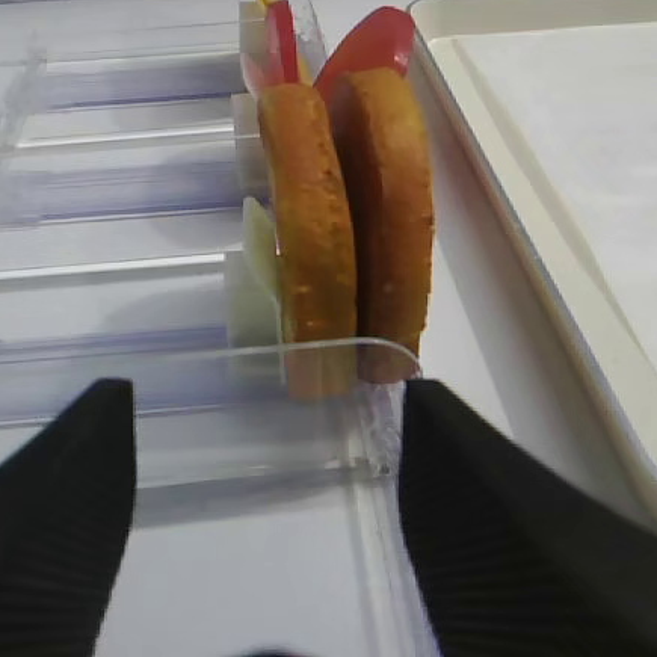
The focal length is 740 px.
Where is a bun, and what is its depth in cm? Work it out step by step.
Position in the image: (376, 114)
Opposite edges: (372, 70), (405, 346)
Size in pixels = √((405 - 372)² + (346 - 70)²) = 278 px
Actual size ≈ 8.2 cm
Depth = focal length × actual size / size in pixels = 740 × 8.2 / 278 = 21.8 cm
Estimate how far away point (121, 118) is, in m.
0.42
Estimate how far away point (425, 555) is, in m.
0.10
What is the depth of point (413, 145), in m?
0.20
